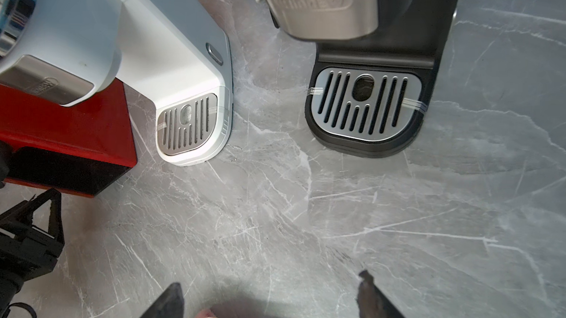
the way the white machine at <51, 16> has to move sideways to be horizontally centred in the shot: right.
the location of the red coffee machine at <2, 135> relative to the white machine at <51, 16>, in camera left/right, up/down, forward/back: 0.132 metres left, 0.068 metres down and 0.091 metres forward
